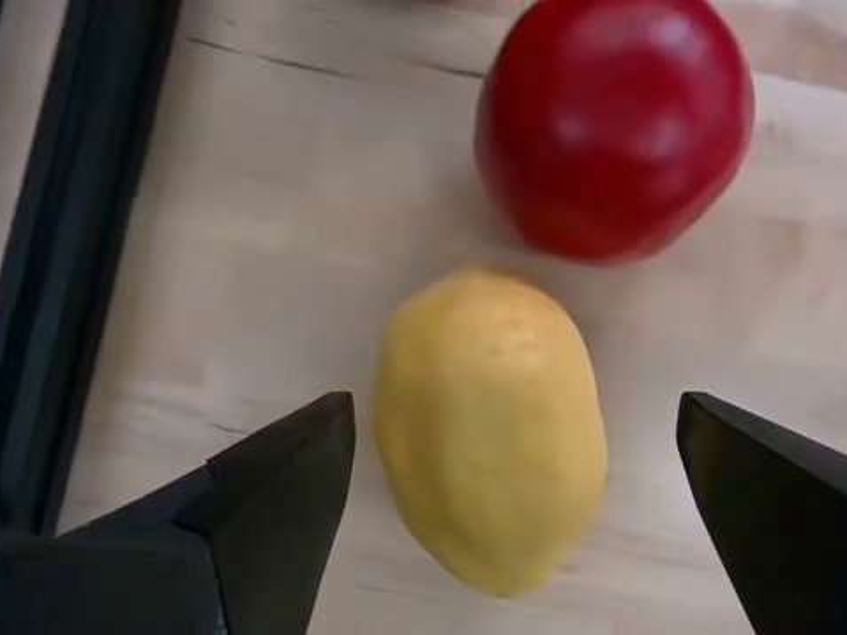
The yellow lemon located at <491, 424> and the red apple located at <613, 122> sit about 71 mm from each other.
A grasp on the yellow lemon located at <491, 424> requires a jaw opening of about 54 mm.
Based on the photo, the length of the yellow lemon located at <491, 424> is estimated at 78 mm.
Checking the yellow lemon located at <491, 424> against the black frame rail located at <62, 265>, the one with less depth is the yellow lemon.
